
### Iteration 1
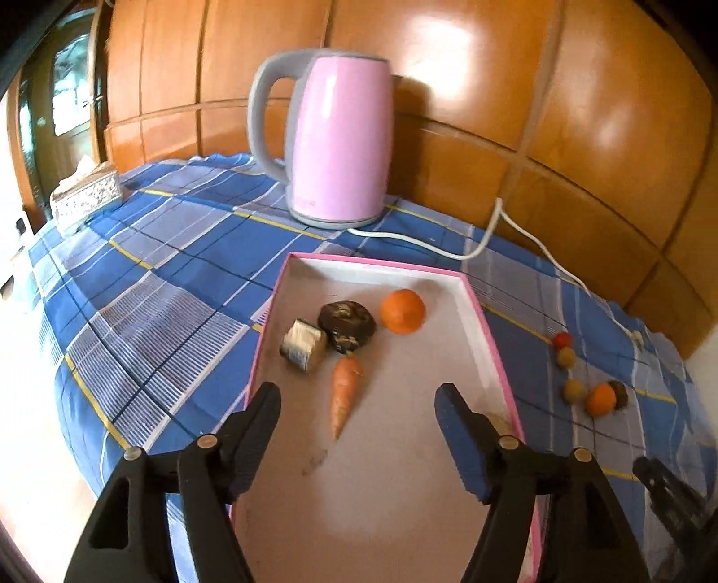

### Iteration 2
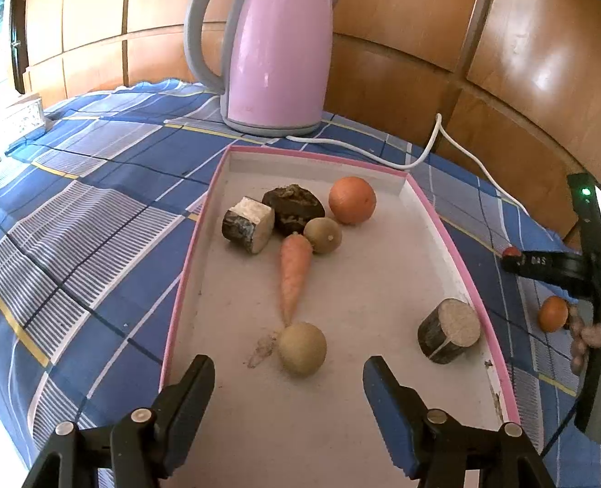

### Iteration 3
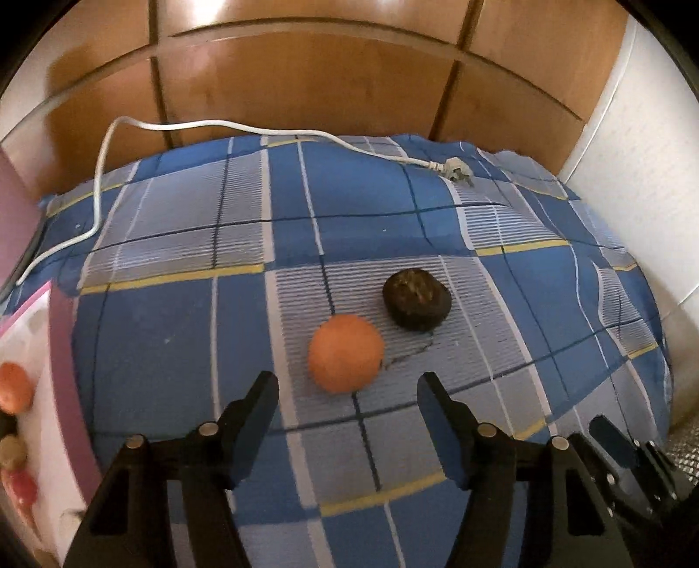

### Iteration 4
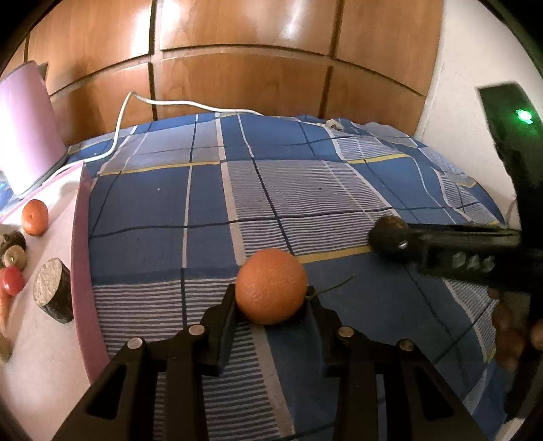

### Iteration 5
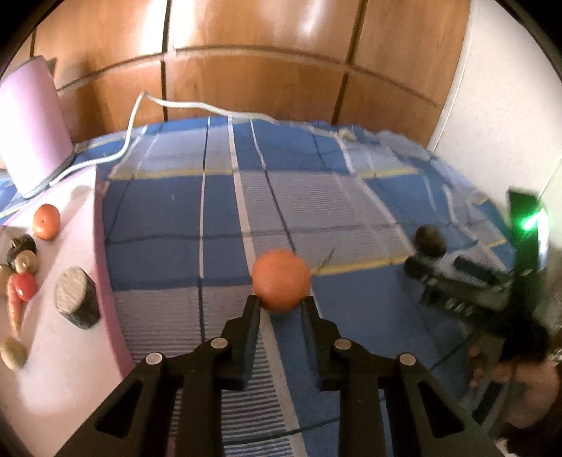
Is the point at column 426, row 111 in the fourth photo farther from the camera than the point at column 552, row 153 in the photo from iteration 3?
Yes.
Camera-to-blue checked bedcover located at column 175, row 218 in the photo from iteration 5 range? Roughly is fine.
184 mm.
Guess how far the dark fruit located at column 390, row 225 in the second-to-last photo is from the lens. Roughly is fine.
137 mm.
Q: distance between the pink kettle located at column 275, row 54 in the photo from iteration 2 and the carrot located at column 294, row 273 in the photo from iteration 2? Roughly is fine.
270 mm.
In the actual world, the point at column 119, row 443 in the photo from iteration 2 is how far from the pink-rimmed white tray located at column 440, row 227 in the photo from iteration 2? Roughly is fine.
246 mm.
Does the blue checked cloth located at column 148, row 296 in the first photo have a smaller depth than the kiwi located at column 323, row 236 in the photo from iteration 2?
No.
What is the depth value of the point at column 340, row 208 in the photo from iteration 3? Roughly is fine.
218 mm.
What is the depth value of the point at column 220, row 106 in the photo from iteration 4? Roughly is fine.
370 mm.
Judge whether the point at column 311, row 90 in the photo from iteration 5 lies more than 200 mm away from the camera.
Yes.
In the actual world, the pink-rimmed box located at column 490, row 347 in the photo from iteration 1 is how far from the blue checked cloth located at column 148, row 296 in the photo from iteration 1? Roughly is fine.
344 mm.
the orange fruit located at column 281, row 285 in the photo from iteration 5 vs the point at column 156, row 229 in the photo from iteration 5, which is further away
The point at column 156, row 229 in the photo from iteration 5.
